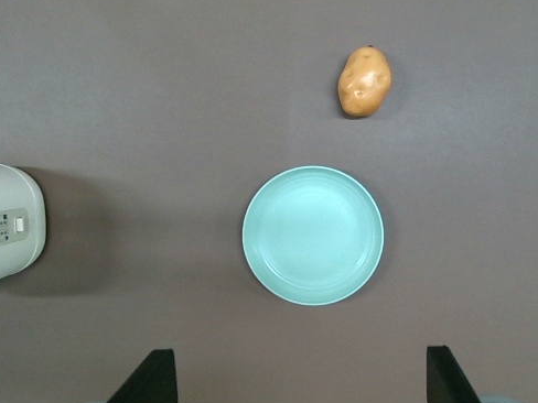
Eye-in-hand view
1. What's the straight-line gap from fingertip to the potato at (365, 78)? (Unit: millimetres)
445
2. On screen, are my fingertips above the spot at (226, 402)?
yes
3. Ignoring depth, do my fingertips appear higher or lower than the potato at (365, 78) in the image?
lower
